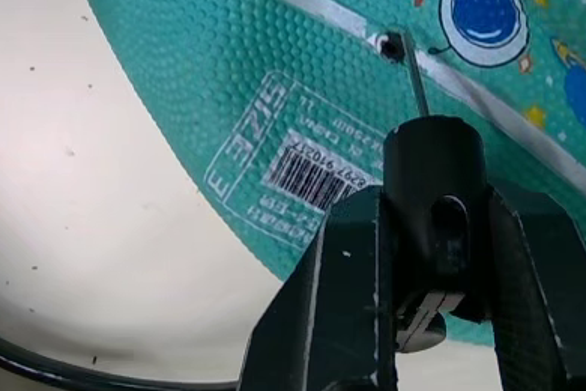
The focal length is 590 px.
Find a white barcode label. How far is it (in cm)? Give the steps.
Position in the image: (311, 175)
Endpoints: (306, 202), (333, 153)
Apparent size = √((333 - 306)² + (202 - 153)²) = 56 px
Real size ≈ 1.3 cm
Distance from the camera = focal length × real size / apparent size = 590 × 1.3 / 56 = 13.7 cm
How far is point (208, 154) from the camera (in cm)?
14.0
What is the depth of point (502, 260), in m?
0.085
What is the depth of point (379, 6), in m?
0.128
